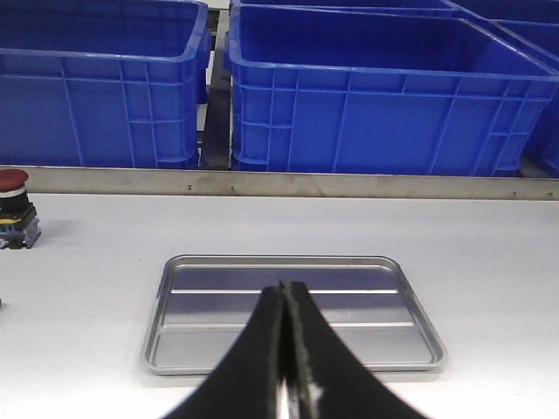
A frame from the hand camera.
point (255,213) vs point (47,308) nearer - Point (47,308).
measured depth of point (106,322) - 362 millimeters.
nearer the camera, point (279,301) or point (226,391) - Point (226,391).
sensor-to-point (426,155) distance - 587 millimeters.
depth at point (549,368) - 346 millimeters.
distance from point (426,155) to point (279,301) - 534 millimeters.
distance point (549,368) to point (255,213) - 338 millimeters.
